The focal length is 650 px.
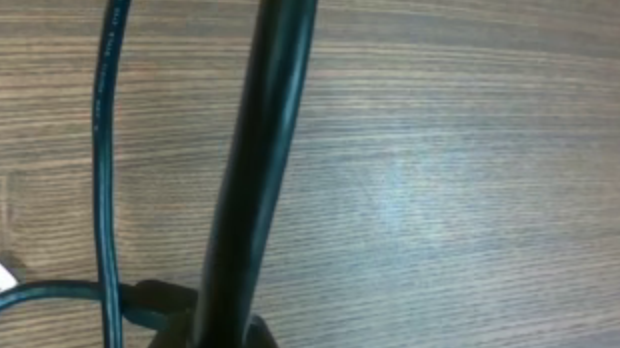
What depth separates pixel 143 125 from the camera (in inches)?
9.37

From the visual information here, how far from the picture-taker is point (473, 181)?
0.330m

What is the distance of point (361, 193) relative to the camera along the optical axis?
29.4 centimetres

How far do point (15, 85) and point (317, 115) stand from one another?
0.409ft

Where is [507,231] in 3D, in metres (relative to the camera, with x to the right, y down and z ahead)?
(0.096, 0.028, 0.344)

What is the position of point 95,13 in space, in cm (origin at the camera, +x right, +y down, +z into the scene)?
(-7.9, -5.9, 22.6)

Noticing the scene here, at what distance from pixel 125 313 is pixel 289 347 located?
7.4 cm

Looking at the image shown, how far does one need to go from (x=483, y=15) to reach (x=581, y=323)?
173 mm

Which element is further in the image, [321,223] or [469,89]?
[469,89]

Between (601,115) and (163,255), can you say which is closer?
(163,255)

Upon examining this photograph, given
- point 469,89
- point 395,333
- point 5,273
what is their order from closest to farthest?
point 5,273
point 395,333
point 469,89

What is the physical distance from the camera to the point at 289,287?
10.83 inches

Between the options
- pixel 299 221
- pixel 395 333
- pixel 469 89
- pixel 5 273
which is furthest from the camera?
pixel 469 89

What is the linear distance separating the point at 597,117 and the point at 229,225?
13.86 inches

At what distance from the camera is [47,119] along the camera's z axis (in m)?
0.219

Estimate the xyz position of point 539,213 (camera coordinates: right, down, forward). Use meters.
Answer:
(0.116, 0.019, 0.356)

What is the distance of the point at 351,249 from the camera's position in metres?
0.292

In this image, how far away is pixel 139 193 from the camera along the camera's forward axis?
0.238 metres

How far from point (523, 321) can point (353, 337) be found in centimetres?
10.5

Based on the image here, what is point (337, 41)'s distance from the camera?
28.5 cm

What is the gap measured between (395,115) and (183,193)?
4.28 inches

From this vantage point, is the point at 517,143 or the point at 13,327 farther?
the point at 517,143

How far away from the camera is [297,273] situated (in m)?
0.277
